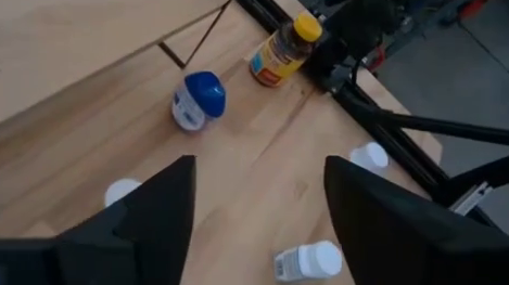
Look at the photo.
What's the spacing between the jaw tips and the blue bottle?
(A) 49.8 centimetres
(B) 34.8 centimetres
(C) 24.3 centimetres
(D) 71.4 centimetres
(B) 34.8 centimetres

